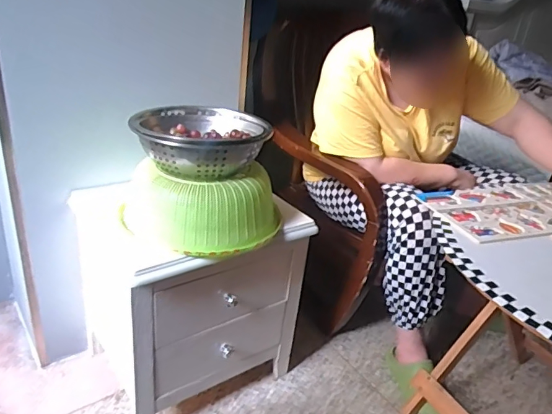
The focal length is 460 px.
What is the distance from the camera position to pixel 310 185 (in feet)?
4.89

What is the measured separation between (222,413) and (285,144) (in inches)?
29.35

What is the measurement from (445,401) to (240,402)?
51.3 centimetres

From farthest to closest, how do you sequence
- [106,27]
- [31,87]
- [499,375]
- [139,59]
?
[499,375], [139,59], [106,27], [31,87]

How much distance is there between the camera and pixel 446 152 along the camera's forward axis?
1.32 metres

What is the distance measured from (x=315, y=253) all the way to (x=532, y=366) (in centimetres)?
74.5

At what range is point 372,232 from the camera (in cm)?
118.8

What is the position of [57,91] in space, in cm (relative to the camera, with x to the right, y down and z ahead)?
(-47.7, -25.3, 102.3)

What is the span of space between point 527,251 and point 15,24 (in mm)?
1090

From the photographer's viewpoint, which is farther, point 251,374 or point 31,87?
point 251,374

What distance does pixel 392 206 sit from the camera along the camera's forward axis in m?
1.17

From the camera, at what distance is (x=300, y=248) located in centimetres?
109.8

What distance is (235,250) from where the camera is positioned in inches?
35.83

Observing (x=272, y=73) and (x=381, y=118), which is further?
(x=272, y=73)

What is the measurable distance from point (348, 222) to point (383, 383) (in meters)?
0.46

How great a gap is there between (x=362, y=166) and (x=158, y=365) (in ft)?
2.29

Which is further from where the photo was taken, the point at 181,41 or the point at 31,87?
the point at 181,41

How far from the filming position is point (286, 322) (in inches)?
46.25

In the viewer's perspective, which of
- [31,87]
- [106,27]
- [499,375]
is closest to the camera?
[31,87]

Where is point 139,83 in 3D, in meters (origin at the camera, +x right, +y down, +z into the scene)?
(-0.356, -0.320, 1.212)

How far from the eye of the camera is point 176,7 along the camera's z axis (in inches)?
46.72

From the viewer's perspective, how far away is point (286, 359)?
49.23 inches

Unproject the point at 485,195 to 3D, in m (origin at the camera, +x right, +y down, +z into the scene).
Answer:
(0.512, -0.027, 1.116)
